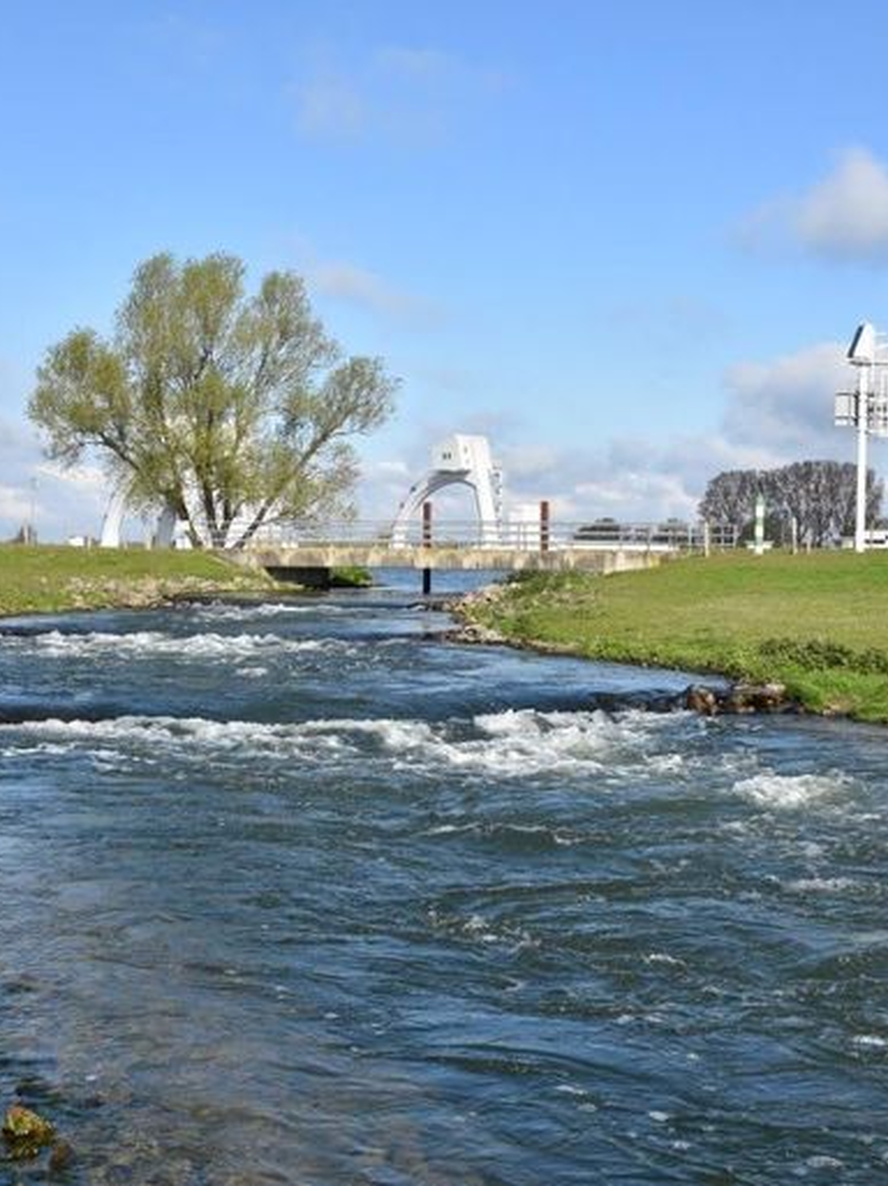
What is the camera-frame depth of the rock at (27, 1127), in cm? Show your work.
Edges: (0, 1132), (55, 1132)
True size across the line of sight ≈ 27.7 cm
Apparent size = 55 - 0 = 55 px
Focal length ≈ 1400 px
Depth = focal length * true size / apparent size = 1400 * 27.7 / 55 = 705.1 cm
